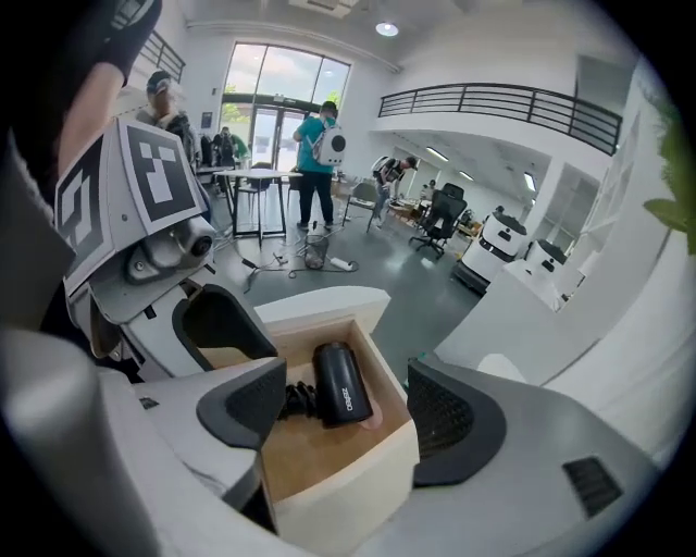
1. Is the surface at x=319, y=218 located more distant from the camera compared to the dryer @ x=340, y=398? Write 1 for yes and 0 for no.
1
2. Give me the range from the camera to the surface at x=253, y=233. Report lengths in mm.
About 1862 millimeters
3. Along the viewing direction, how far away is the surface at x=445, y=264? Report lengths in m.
About 2.455 meters
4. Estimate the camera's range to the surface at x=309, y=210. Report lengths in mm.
About 2254 millimeters
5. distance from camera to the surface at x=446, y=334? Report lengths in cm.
About 130.4 centimeters
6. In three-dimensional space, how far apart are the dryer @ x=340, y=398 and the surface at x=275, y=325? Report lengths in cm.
About 13.0 centimeters
